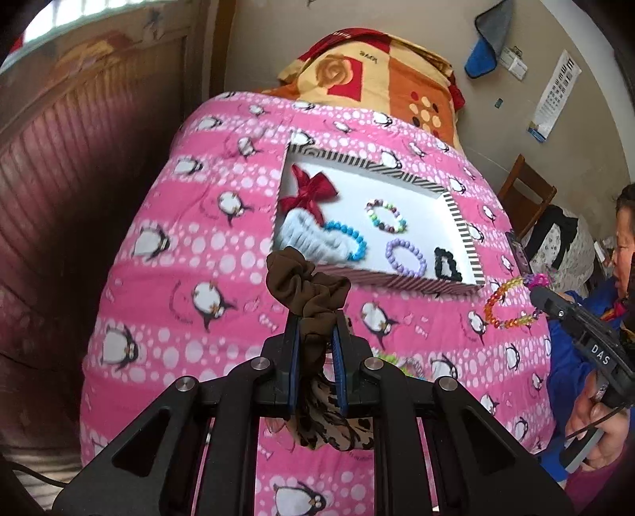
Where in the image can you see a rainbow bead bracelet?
(510, 303)

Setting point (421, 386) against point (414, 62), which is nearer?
point (421, 386)

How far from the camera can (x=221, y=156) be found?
0.350 metres

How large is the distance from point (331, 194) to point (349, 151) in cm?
15.0

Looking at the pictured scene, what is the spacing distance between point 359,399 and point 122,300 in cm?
26.7

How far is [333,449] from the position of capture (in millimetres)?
188

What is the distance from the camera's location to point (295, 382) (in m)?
0.075

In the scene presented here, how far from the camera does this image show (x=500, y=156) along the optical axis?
0.834 m

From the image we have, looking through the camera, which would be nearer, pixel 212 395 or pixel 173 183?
pixel 212 395

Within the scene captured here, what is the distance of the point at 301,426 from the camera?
9.4 centimetres

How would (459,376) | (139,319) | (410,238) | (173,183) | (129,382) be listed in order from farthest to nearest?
(410,238), (173,183), (459,376), (139,319), (129,382)

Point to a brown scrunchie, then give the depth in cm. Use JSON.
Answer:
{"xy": [305, 285], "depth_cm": 12.7}

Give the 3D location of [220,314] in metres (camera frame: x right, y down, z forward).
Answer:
(-0.097, 0.056, 0.236)

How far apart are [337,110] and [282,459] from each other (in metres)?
0.631

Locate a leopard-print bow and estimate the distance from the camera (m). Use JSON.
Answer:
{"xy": [337, 431], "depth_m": 0.092}

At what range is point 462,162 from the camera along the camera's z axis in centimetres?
56.8

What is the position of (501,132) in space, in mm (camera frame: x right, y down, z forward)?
(822, -561, 732)

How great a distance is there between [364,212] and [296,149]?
0.153m

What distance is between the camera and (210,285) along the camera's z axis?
24.9 centimetres

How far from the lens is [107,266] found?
1.119 feet
